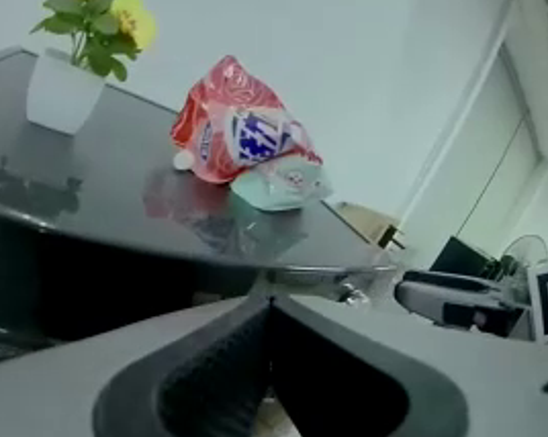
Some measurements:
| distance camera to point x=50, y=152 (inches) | 8.7 |
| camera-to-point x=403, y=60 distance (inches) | 50.1 |
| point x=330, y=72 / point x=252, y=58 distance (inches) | 13.9 |
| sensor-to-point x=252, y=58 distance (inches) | 36.4 |
